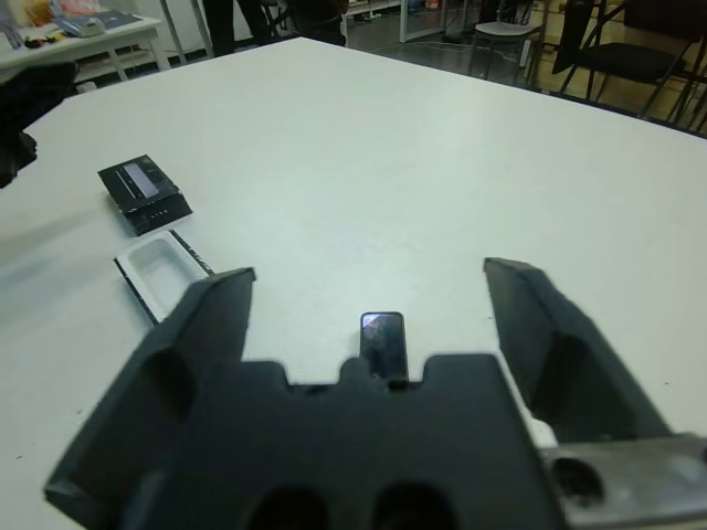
1. Quick one: depth of the point at column 443, row 350?
approx. 210 mm
2. How much distance separates the camera from the point at column 80, row 331?
approx. 236 mm
3. please estimate depth for the point at column 413, row 39
approx. 3504 mm
4. Can you see whether the point at column 637, row 24 or the point at column 365, row 163 is farther from the camera?
the point at column 637, row 24
5. Which one is closer up, the point at column 411, row 43 or the point at column 111, row 347?
the point at column 111, row 347
